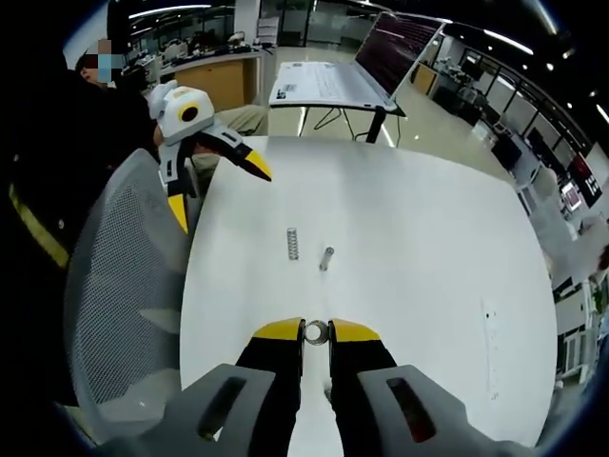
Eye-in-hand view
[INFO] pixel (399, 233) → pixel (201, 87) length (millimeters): 2121
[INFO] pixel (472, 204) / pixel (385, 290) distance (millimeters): 418
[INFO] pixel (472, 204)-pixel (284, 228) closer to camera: pixel (284, 228)
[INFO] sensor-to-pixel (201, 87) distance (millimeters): 1349
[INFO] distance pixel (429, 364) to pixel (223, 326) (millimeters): 336
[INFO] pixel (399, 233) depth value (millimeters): 362
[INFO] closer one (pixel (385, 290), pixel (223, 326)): pixel (223, 326)
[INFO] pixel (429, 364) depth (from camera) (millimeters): 239
